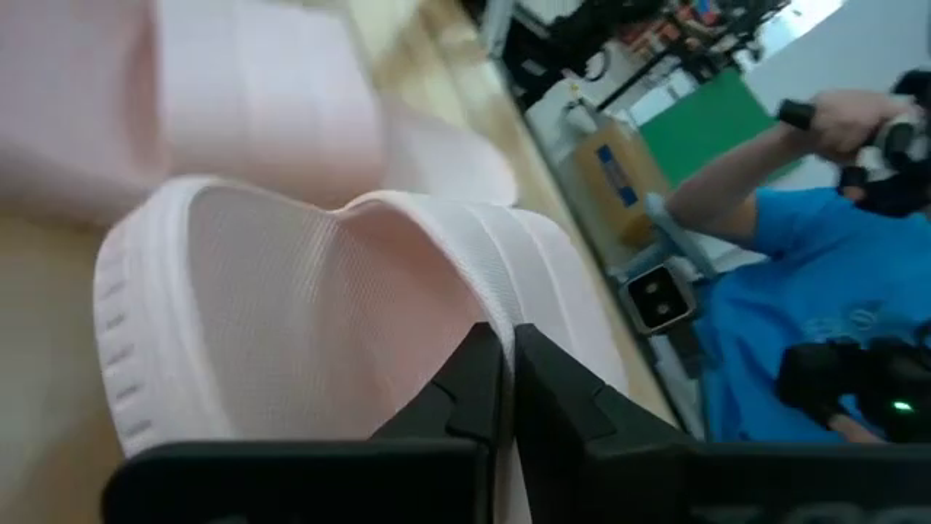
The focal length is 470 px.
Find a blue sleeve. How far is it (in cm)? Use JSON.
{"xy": [800, 216], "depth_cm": 84.7}
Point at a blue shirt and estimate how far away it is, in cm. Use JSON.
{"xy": [838, 286], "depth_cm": 80.2}
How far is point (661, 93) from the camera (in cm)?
386.6
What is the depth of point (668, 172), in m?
3.48
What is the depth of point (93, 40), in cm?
15.4
